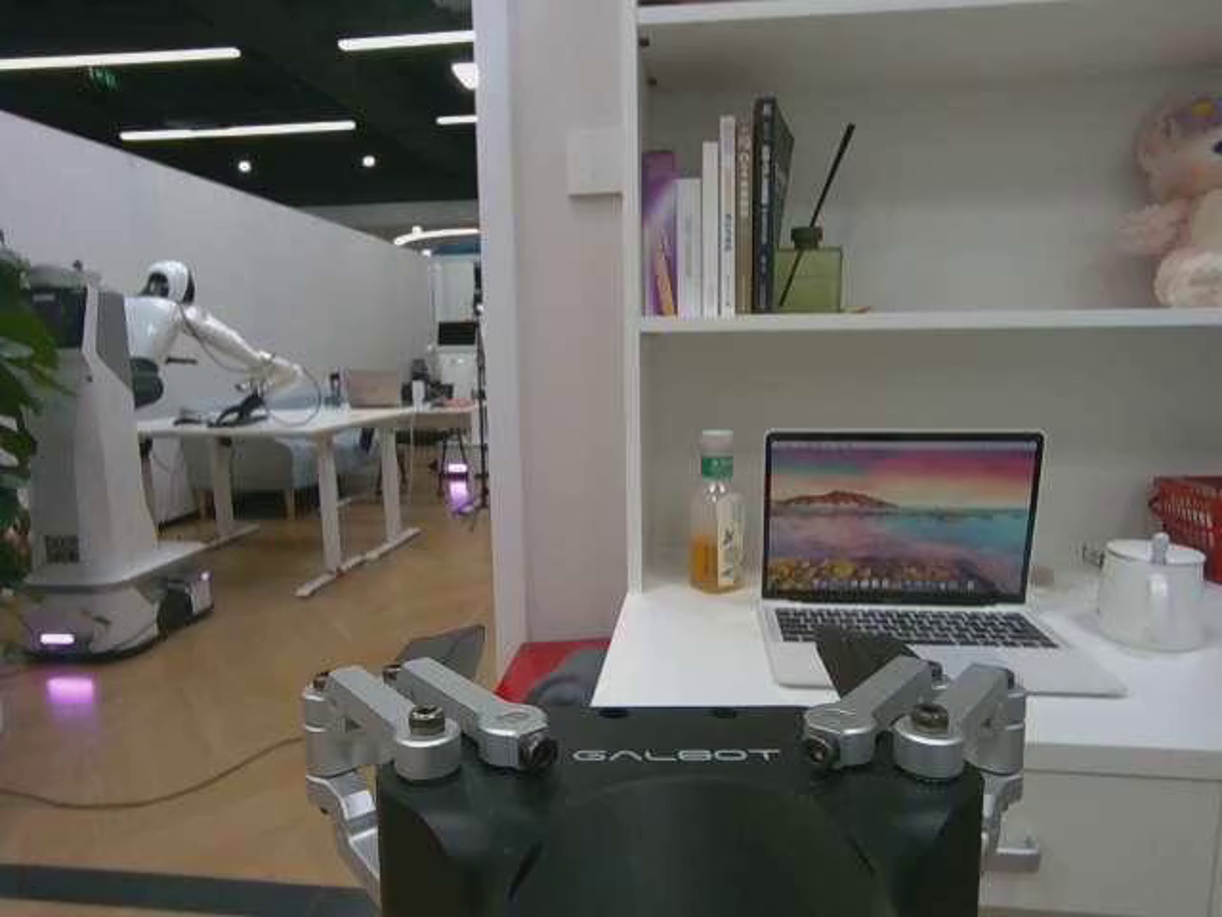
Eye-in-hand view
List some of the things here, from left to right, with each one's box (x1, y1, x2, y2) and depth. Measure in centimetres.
green potted plant: [0, 233, 59, 588], 204.8 cm
white table: [137, 407, 472, 598], 339.6 cm
silver laptop: [344, 371, 403, 409], 482.0 cm
white table: [594, 573, 1222, 917], 58.5 cm
book: [642, 151, 678, 315], 92.4 cm
book: [676, 178, 703, 317], 92.4 cm
orange juice bottle: [689, 430, 745, 592], 93.3 cm
book: [701, 141, 720, 317], 90.6 cm
book: [718, 115, 737, 317], 89.9 cm
book: [735, 118, 754, 313], 90.6 cm
book: [752, 97, 794, 311], 90.4 cm
silver laptop: [760, 432, 1125, 695], 84.8 cm
white ceramic mug: [1098, 533, 1205, 651], 74.5 cm
pink plush toy: [1125, 94, 1222, 308], 94.8 cm

